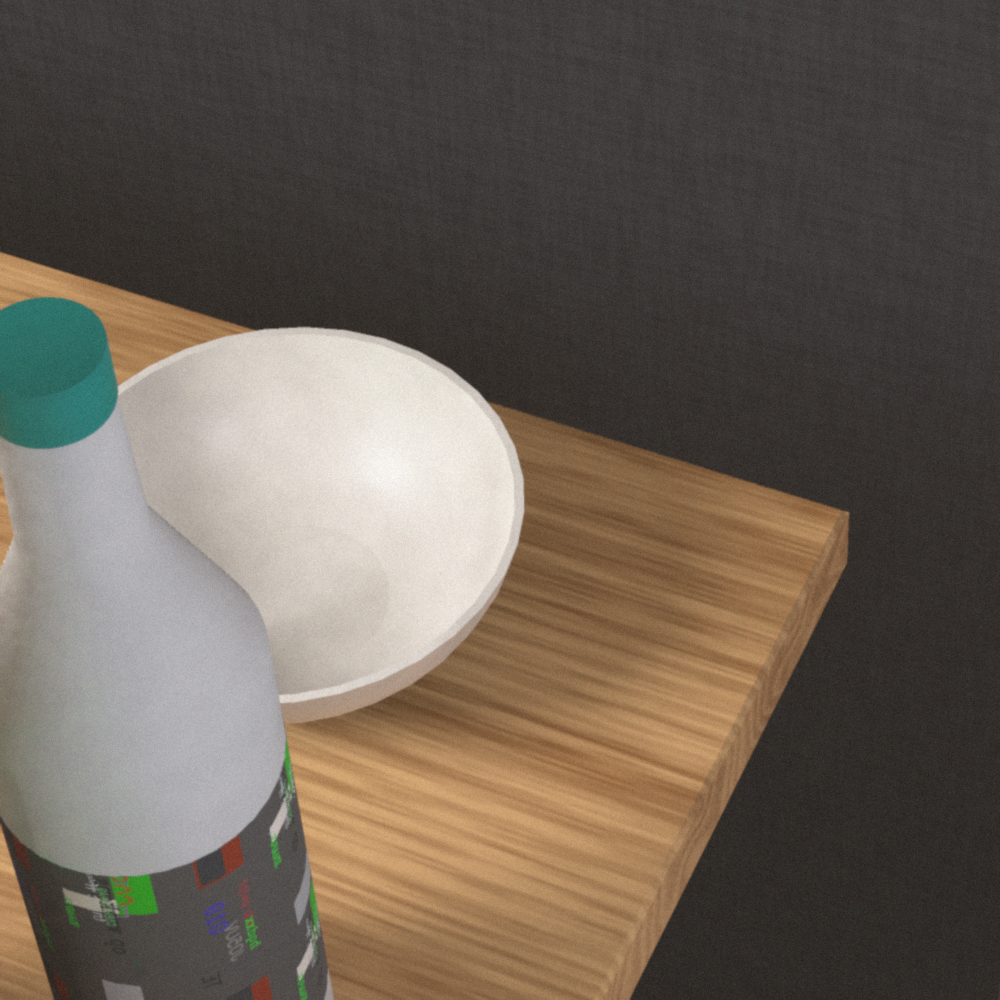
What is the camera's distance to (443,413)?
104.8 centimetres

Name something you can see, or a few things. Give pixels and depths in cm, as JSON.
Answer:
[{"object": "bottle", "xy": [134, 712], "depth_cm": 76.6}]

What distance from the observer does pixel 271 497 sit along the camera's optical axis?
1069 mm

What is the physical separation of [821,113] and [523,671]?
0.341m

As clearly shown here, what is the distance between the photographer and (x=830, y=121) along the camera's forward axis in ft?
4.172

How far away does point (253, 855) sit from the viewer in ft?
2.691

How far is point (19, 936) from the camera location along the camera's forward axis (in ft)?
3.186

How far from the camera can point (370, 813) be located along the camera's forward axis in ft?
3.257

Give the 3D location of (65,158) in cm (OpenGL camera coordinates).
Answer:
(-20.1, 15.8, -150.3)

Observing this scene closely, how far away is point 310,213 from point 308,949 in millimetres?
629

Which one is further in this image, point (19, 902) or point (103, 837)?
point (19, 902)

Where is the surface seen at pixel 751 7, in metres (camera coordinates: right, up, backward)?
(0.096, 0.188, -1.245)

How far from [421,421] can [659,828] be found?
0.161 metres

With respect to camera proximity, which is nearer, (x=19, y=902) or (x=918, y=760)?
(x=19, y=902)

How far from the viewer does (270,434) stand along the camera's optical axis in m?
1.069

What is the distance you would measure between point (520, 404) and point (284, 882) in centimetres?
66.6

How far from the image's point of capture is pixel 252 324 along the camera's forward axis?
1.534 metres

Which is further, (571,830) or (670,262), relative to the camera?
(670,262)
